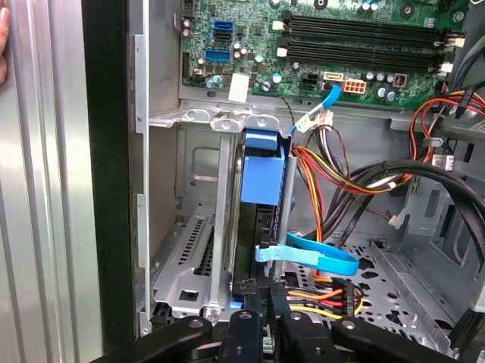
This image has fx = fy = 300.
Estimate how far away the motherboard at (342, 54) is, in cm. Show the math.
Actual size ≈ 23.6 cm
Endpoints: (182, 54), (453, 54)
Size in the image = 453 - 182 = 271 px
Depth = focal length × actual size / size in the image = 300 × 23.6 / 271 = 26.1 cm
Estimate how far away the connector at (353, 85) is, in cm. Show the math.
Actual size ≈ 1.9 cm
Endpoints: (344, 85), (365, 87)
Size in the image = √((365 - 344)² + (87 - 85)²) = 21 px
Depth = focal length × actual size / size in the image = 300 × 1.9 / 21 = 27.1 cm
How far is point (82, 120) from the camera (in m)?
0.32
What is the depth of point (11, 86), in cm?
31.2
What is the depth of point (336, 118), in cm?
29.9
